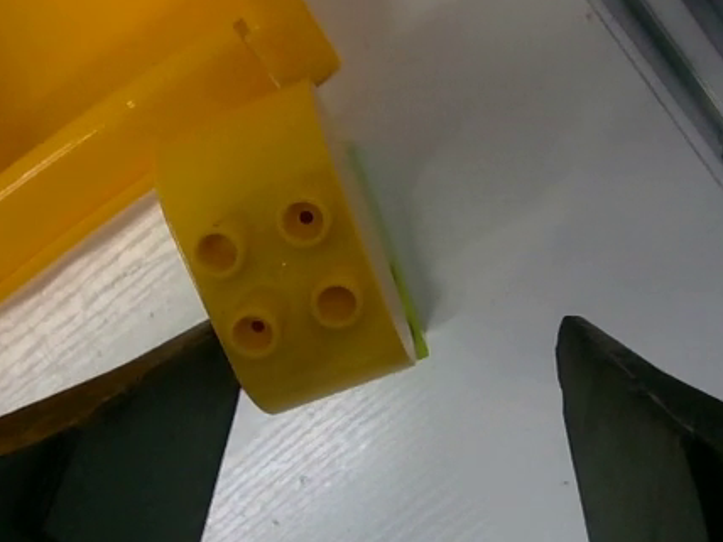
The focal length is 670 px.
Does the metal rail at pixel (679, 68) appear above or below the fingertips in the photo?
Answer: above
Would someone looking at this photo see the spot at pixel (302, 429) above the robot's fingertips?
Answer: no
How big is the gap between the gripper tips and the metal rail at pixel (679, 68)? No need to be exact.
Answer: about 114 mm
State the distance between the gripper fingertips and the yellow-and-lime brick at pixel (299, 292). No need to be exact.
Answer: about 39 mm
